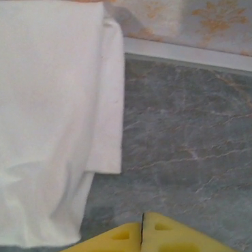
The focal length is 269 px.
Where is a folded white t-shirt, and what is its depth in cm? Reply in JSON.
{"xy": [12, 122], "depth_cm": 22.8}
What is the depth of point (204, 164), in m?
0.27
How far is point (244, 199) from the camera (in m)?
0.26
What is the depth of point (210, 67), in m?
0.31
